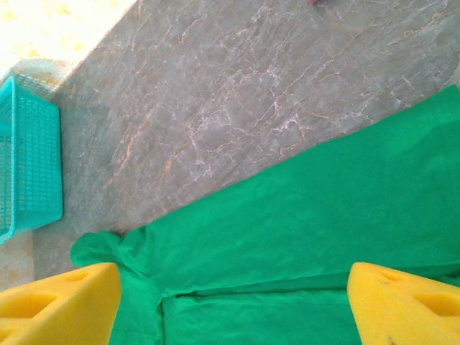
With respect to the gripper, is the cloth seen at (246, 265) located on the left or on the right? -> right
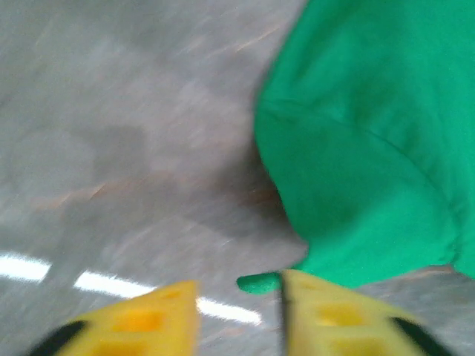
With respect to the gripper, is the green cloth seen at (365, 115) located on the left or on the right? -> right
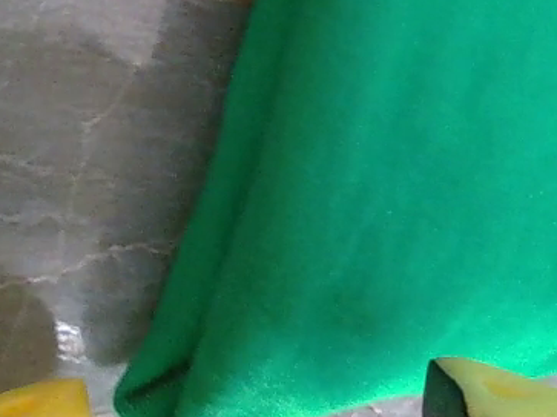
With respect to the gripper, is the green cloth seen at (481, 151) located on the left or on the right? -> right
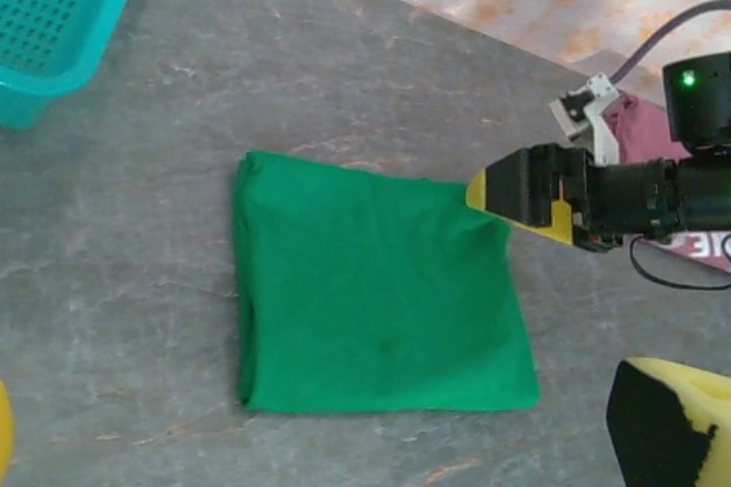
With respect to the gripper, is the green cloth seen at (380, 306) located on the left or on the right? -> right
